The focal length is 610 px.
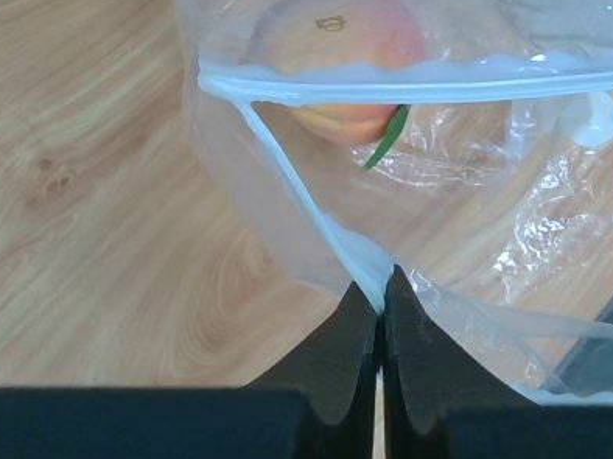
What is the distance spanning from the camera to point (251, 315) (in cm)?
32.1

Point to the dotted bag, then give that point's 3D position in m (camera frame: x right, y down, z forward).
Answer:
[531,223], at (0.134, -0.004, 0.349)

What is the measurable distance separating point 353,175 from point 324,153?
0.020 m

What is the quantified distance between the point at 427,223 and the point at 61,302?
7.43 inches

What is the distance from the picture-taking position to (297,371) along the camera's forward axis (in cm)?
8.5

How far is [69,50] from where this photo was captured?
0.981 ft

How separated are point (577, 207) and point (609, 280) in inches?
2.04

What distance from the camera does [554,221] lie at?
1.154ft

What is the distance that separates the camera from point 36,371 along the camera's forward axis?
0.304 metres

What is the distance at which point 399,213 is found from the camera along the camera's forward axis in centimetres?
33.4

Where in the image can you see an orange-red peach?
(347, 120)

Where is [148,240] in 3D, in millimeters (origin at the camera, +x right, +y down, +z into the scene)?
(-76, 5, 310)

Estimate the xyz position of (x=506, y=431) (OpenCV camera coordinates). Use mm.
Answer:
(10, 11, 31)

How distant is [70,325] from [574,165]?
0.949 ft

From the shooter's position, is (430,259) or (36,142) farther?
(430,259)

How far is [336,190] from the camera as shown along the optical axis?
0.326 m

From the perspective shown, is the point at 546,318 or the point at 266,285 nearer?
the point at 266,285

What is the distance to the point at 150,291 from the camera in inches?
12.26

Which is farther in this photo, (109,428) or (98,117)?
(98,117)
